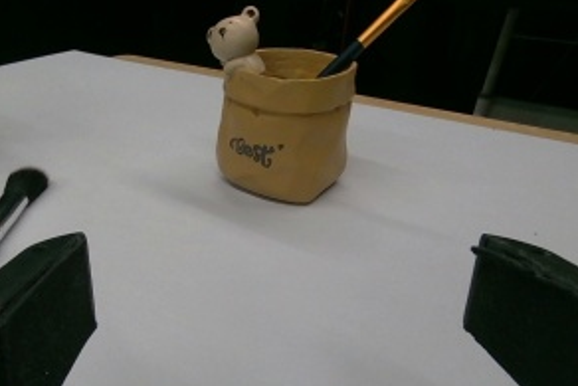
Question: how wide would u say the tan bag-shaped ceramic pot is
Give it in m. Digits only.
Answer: 0.076

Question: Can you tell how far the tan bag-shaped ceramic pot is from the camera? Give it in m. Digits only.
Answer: 0.249

